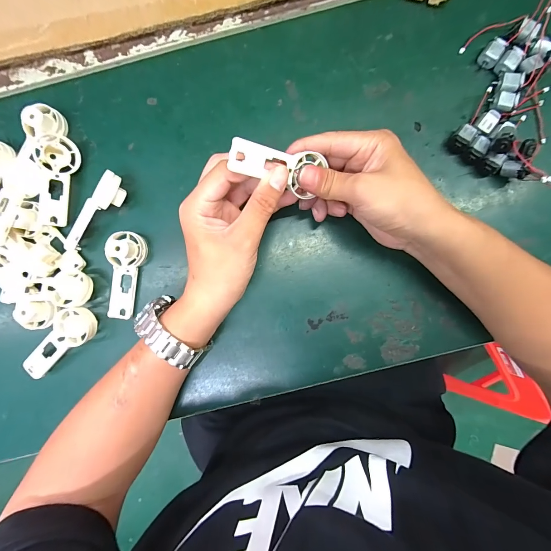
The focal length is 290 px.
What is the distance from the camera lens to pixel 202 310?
0.242 m

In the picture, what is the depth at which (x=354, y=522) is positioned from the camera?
196 mm

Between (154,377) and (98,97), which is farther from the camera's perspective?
(98,97)

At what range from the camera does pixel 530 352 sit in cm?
26.1

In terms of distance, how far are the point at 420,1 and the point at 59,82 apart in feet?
1.347

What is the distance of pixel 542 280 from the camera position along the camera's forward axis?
233 millimetres

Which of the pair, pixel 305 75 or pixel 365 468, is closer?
pixel 365 468

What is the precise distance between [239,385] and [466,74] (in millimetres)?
421

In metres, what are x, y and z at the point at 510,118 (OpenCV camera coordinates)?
(0.251, -0.168, 0.307)

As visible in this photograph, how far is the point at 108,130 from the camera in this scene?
32.1 cm

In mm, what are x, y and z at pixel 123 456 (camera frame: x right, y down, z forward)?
(-134, 160, 252)

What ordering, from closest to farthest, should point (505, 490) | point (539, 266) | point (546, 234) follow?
point (505, 490), point (539, 266), point (546, 234)

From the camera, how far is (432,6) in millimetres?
310

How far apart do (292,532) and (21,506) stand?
0.224 metres

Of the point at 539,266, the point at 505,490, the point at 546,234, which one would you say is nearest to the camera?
the point at 505,490

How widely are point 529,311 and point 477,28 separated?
30.4 cm

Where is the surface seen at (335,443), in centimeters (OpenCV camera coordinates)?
(6.6, 18.2, 31.1)

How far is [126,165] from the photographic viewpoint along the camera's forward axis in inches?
12.67

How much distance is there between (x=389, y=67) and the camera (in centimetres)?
31.4

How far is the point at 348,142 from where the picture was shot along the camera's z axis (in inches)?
9.45

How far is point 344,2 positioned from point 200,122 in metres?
0.205

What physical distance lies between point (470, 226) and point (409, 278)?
9.6 cm
